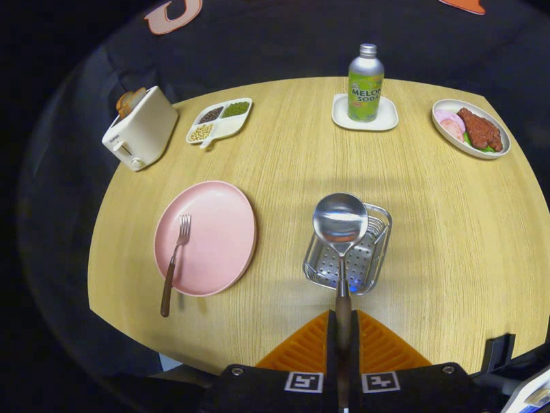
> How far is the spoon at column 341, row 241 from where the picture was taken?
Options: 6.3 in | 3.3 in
6.3 in
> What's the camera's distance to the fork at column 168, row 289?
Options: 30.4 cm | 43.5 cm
30.4 cm
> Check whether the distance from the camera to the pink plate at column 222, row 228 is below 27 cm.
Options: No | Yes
No
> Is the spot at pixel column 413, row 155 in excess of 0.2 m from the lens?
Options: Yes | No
Yes
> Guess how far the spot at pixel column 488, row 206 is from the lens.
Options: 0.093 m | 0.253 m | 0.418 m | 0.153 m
0.253 m
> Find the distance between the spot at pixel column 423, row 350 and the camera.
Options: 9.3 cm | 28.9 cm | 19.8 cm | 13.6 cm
19.8 cm
